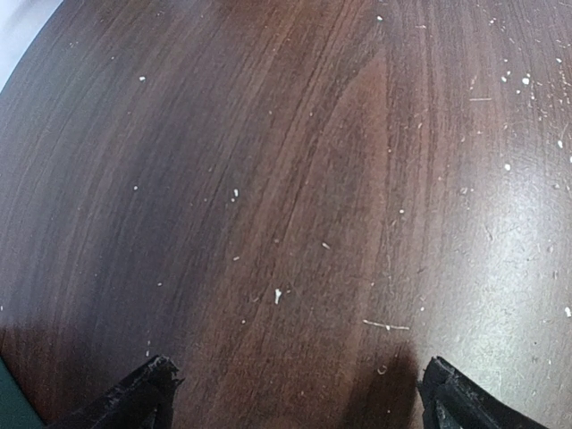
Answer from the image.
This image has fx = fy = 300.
From the camera's point of view, is pixel x=363, y=85 or pixel x=227, y=27 farther away? The farther one is pixel x=227, y=27.
Can you tell how far pixel x=509, y=136 is from the camera? About 0.115 m from the camera.
Find the distance between pixel x=395, y=304 and the camera. Approximately 0.109 m.
Is pixel x=96, y=391 further away from the camera than pixel x=389, y=16? Answer yes or no. no
how far away is pixel x=275, y=118 from the camera in this shot Maybe 0.136 m.
